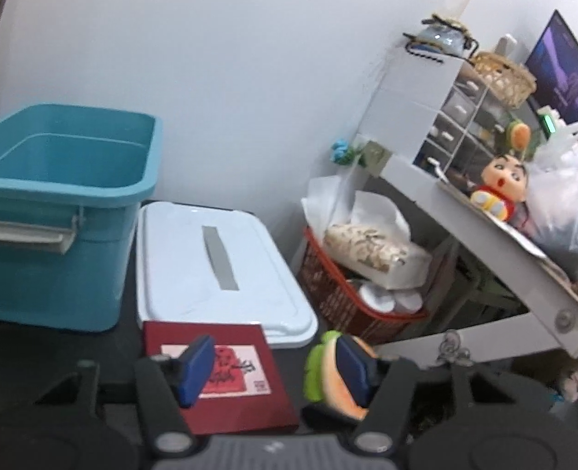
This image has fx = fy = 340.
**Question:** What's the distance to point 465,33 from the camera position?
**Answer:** around 45.3 cm

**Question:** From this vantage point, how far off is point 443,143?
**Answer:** around 46.7 cm

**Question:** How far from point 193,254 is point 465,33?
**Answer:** around 56.5 cm

